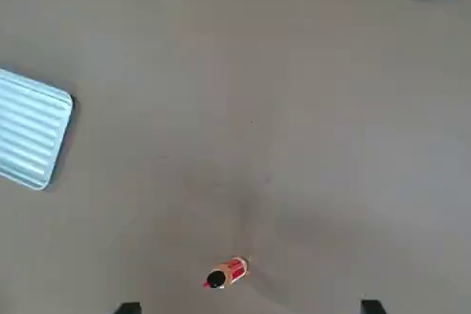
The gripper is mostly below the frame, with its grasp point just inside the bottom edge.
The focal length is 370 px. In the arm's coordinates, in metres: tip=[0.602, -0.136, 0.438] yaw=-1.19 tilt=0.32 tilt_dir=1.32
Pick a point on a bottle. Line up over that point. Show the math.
Bottle: at (230, 271)
Where the gripper would land: (342, 226)
Error right in the image ≈ -0.158 m
Error up in the image ≈ -0.063 m
Image right, in the arm's axes = (cos(yaw), sin(yaw)) = (cos(-1.19), sin(-1.19)) = (0.372, -0.928)
Image up, in the arm's axes = (-sin(yaw), cos(yaw)) = (0.928, 0.372)
Move = error right × image right + error up × image up = -0.158 × (0.372, -0.928) + (-0.063) × (0.928, 0.372) = (-0.117, 0.123) m
Goal = tip + move = (0.602, -0.136) + (-0.117, 0.123) = (0.485, -0.013) m
Length of the move = √((-0.117)² + 0.123²) = 0.170 m
Lined up before the move (within 0.02 m)? 0.170 ≥ 0.02, so no
